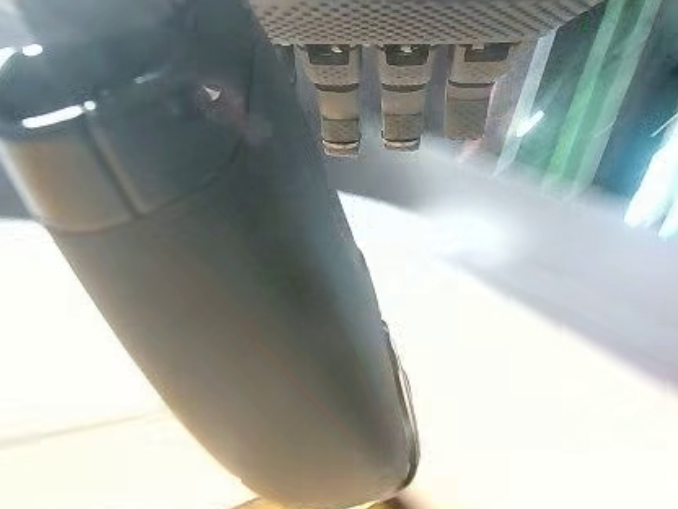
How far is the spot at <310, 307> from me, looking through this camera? 0.069 metres.
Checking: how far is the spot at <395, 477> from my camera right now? 0.104 metres.
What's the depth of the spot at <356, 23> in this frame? 0.070 metres.
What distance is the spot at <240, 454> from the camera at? 0.078 metres.
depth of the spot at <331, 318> 0.074 metres.
